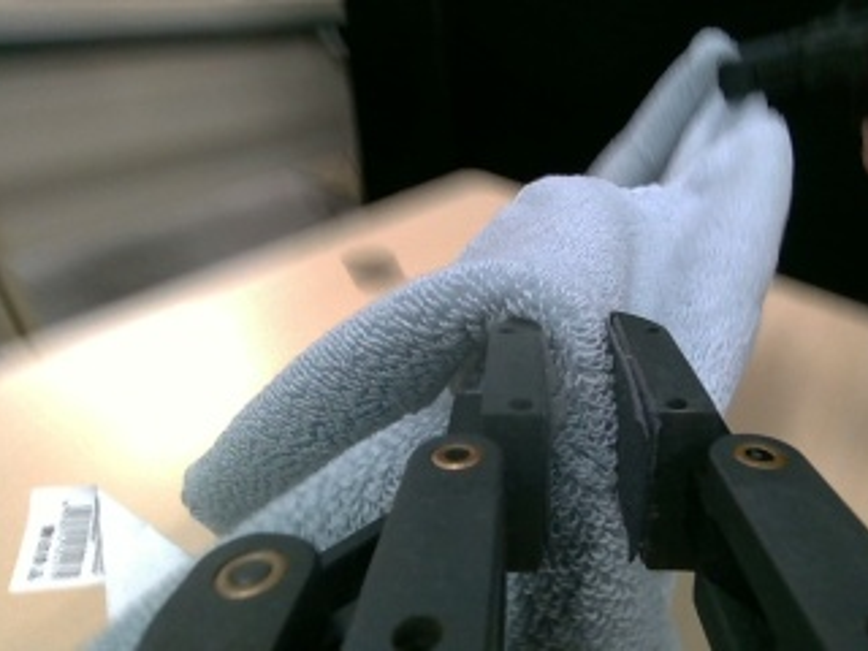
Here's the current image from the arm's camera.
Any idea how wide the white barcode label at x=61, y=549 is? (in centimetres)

3.7 centimetres.

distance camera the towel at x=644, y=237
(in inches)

7.6 inches.

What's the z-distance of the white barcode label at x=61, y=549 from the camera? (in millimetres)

303 millimetres.

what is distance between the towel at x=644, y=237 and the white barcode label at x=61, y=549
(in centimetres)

33.2 centimetres.

